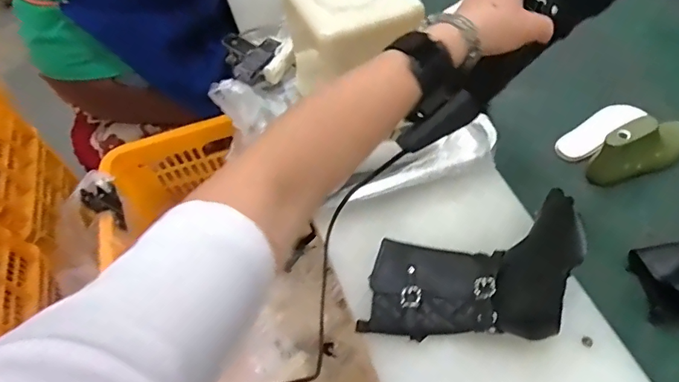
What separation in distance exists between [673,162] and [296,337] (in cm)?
67.3

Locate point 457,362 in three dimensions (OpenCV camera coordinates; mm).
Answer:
(120, 173, 448)

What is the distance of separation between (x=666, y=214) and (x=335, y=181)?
19.48 inches

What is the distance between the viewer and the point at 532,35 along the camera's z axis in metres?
0.397

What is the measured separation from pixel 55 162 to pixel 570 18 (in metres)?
1.321

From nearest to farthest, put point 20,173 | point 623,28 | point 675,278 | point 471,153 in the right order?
point 675,278 < point 471,153 < point 623,28 < point 20,173

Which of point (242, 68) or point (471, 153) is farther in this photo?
point (242, 68)

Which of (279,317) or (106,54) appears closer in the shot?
(106,54)

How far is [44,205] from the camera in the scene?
119.2 centimetres

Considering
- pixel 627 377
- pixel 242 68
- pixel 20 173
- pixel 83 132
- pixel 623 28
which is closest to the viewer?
pixel 627 377

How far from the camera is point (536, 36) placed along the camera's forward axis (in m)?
0.404

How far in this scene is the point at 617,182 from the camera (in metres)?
0.605

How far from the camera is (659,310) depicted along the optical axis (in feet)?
1.590

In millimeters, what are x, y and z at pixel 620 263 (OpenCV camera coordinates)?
(343, 88, 535)

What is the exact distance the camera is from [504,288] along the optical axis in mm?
448

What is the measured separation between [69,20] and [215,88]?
353 mm

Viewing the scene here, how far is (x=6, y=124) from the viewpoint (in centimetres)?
118.7

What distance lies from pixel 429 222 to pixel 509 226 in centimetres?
10.0

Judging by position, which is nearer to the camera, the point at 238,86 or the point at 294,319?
the point at 238,86

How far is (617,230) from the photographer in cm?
56.2

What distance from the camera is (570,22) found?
43.6cm

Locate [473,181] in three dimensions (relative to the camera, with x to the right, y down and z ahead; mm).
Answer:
(169, -12, 569)

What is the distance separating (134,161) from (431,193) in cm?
54.4
